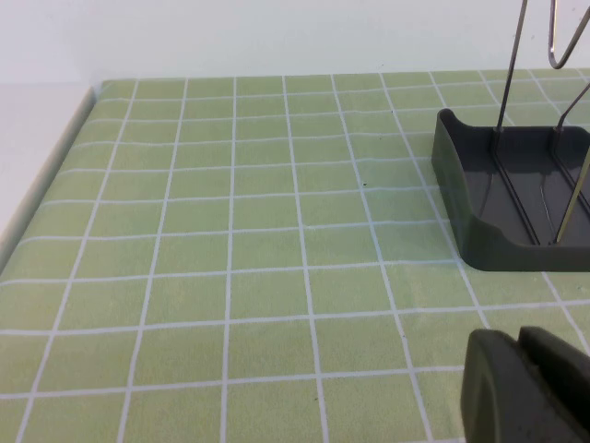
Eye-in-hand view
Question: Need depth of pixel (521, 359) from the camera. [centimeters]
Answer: approximately 9.6 centimeters

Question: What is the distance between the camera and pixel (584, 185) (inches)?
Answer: approximately 16.6 inches

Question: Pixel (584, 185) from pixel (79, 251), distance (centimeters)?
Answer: approximately 36.6 centimeters

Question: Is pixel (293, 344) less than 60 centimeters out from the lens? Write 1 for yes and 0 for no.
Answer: 1

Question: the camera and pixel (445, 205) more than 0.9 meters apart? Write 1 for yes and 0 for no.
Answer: 0

